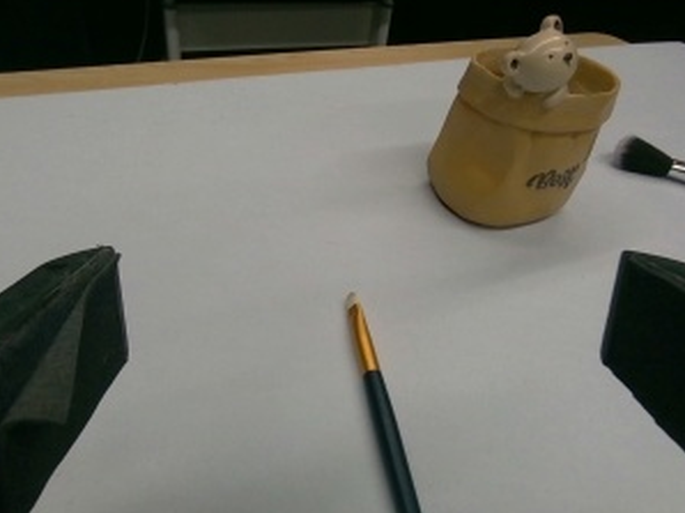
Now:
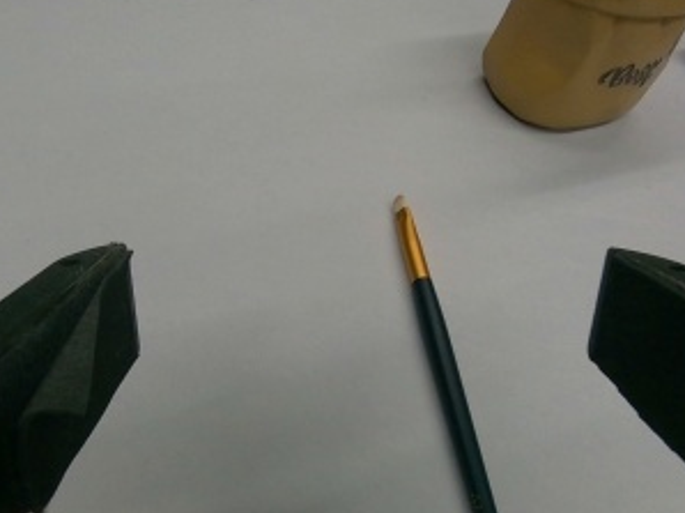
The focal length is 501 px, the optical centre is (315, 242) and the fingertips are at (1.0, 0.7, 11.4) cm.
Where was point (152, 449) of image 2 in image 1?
out of view
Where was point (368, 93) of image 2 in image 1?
[324, 197]
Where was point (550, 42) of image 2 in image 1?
[480, 153]
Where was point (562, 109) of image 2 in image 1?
[498, 209]
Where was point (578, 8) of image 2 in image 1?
[500, 125]
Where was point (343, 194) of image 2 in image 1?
[299, 292]
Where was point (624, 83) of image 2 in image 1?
[549, 186]
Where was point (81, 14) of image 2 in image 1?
[63, 132]
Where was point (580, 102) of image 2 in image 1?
[513, 203]
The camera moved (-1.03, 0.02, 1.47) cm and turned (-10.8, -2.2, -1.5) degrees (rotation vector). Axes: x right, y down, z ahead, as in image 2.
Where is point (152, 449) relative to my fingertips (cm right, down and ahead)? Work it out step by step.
In image 1: out of view, so can't triangulate
Depth by eye ≈ 13.9 cm
Right of the camera = (x - centre x) * depth / focal length = (152 - 315) * 13.9 / 501 = -4.5 cm
Down from the camera = (y - centre y) * depth / focal length = (449 - 242) * 13.9 / 501 = 5.7 cm
Offset = (right, down, depth) - fingertips = (-4.5, 5.7, 13.9) - (1.0, 0.7, 11.4) = (-5.5, 5.0, 2.5) cm
Is that point where the fingertips would close? no
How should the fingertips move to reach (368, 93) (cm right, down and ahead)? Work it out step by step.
In image 1: (324, 197)
Lens distortion: small
Corrected for the turn = (324, 197) rotated by (10.8, 2.2, 1.5) degrees = (346, 99)
Shift in x = 346 - 368 = -22 px
Pixels from centre = 346 - 315 = 31 px
Depth = (focal length * move right - pixels from centre * move ahead) / shift = (501 * (-1.03) - 31 * 1.47) / (-22) = (-516.03 - 45.57) / (-22) = -561.6 / (-22) = 25.5 cm
Right of the camera = (x - centre x) * depth / focal length = (368 - 315) * 25.5 / 501 = 2.7 cm
Down from the camera = (y - centre y) * depth / focal length = (93 - 242) * 25.5 / 501 = -7.6 cm
Offset = (right, down, depth) - fingertips = (2.7, -7.6, 25.5) - (1.0, 0.7, 11.4) = (1.7, -8.3, 14.1) cm
Is that point where the fingertips would close? no
